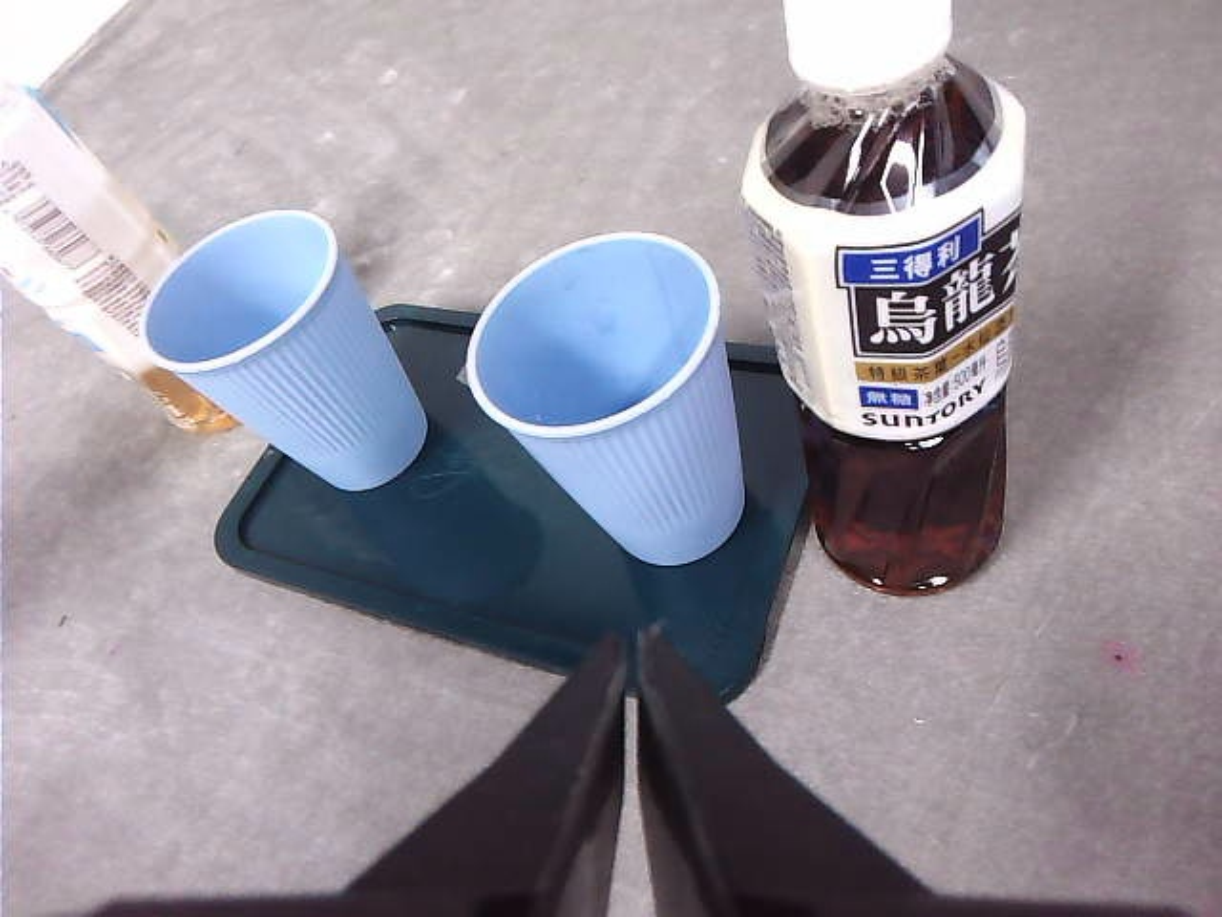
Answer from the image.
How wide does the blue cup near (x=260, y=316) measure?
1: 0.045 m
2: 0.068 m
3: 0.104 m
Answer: 2
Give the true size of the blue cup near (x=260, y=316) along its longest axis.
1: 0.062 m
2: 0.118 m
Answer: 2
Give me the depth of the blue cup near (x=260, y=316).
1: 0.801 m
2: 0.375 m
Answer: 2
